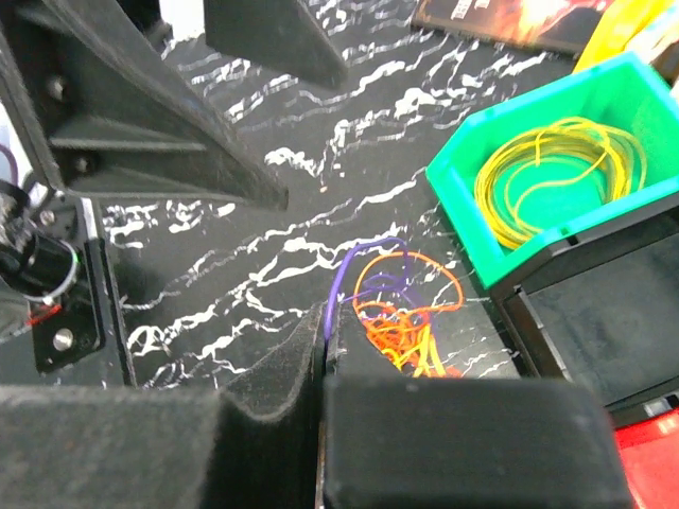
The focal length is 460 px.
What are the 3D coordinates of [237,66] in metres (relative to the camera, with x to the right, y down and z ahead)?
(-0.122, -0.225, 0.553)

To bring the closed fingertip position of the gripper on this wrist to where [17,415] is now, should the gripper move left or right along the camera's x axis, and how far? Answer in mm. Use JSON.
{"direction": "left", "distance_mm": 20}

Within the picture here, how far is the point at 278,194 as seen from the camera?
6.75 inches

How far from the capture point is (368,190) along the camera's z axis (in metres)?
0.447

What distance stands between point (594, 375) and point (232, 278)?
320mm

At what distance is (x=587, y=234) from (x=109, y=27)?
0.295 meters

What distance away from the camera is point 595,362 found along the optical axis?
1.125ft

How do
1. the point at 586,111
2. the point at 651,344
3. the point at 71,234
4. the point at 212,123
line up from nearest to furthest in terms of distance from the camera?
the point at 212,123
the point at 651,344
the point at 586,111
the point at 71,234

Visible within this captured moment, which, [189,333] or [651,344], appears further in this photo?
[189,333]

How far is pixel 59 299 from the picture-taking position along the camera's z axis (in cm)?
46.5

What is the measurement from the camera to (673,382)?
1.013ft

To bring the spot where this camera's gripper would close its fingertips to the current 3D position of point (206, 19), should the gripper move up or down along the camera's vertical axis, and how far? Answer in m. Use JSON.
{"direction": "up", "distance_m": 0.136}

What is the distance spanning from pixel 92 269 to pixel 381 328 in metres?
0.305

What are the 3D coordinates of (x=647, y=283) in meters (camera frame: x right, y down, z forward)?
(0.246, 0.023, 0.355)

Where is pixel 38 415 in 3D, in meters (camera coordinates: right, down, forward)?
(-0.021, 0.011, 0.033)

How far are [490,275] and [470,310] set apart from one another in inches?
1.74

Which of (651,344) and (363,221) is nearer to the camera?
(651,344)

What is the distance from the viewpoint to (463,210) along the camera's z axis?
37.2 cm

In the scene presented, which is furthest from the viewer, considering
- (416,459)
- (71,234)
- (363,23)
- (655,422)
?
(363,23)

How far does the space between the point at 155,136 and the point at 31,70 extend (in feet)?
0.122

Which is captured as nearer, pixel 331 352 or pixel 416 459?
pixel 416 459

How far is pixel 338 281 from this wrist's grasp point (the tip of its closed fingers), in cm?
26.5

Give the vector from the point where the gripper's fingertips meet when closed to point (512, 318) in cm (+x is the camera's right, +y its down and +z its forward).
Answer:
(13.3, 2.9, 19.0)

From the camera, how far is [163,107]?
0.487 feet

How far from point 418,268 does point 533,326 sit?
112 mm

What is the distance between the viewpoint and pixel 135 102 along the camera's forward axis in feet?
0.488

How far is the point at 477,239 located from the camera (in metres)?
0.360
